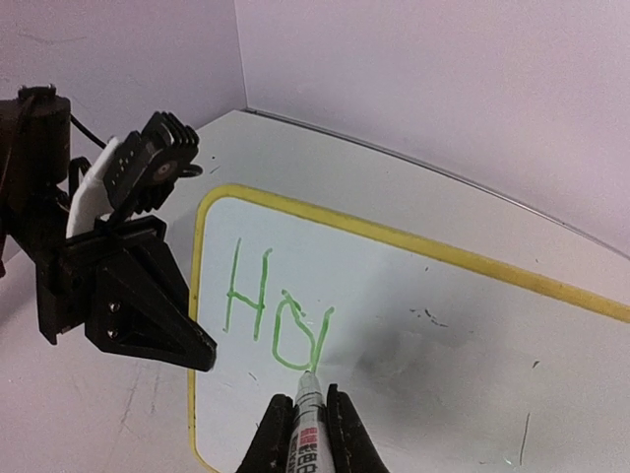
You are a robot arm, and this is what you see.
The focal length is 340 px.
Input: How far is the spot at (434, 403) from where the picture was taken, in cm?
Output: around 12.8 cm
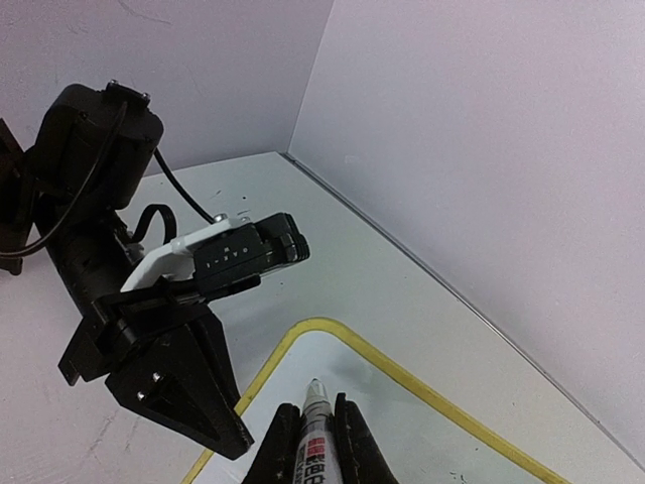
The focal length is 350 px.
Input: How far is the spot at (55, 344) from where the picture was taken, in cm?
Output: around 28.1 cm
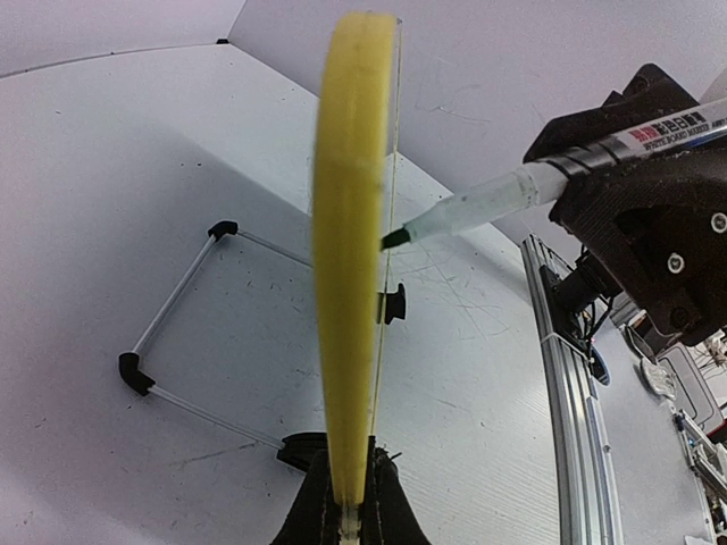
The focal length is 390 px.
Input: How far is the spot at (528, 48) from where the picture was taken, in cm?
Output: around 56.4 cm
